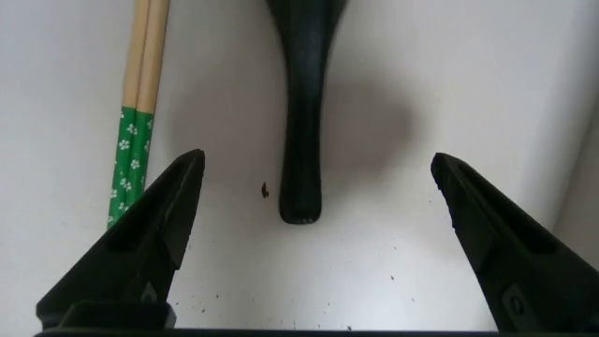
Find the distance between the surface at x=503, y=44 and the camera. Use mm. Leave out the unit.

160

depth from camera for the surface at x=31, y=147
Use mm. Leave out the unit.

143

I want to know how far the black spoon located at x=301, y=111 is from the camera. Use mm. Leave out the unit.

148

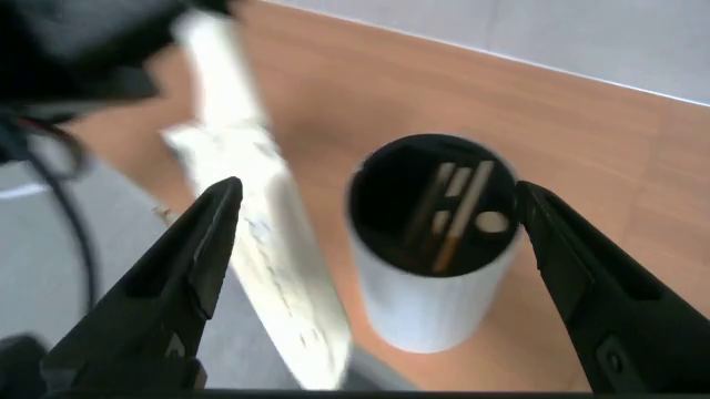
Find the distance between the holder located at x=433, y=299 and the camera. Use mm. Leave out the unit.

270

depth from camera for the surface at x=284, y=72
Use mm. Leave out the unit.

795

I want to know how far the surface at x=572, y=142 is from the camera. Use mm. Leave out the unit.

549

